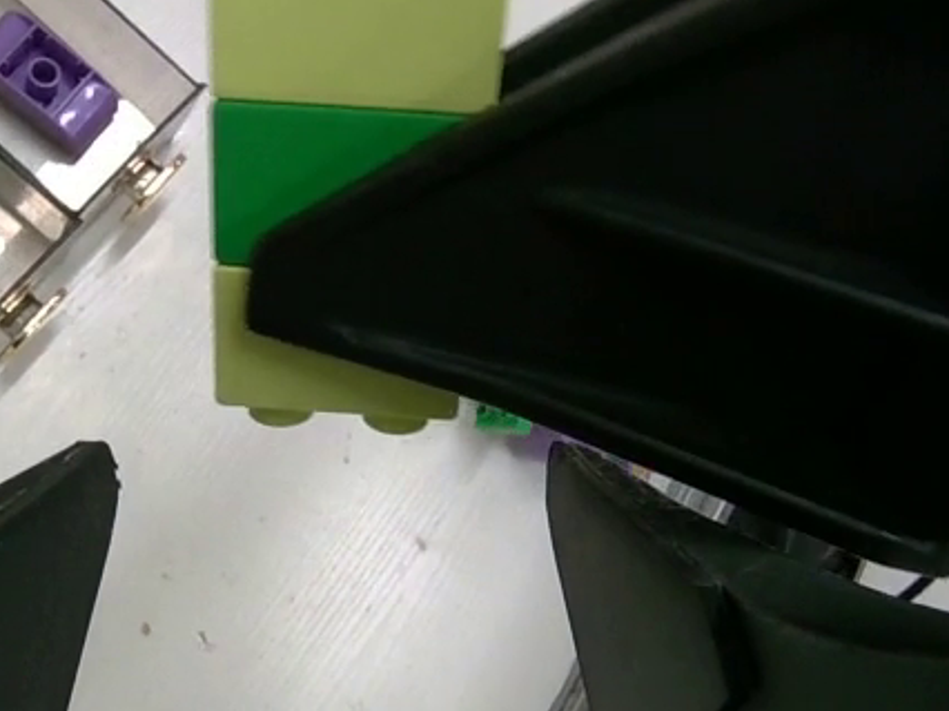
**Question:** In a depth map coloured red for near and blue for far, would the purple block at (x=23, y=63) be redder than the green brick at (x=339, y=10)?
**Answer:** no

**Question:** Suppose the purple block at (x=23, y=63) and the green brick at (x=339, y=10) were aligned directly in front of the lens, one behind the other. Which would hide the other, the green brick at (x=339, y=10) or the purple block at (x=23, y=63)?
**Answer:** the green brick

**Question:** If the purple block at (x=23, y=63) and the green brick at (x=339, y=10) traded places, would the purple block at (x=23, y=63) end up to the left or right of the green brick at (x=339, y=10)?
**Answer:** right

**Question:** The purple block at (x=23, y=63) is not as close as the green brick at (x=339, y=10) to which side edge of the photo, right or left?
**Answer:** right

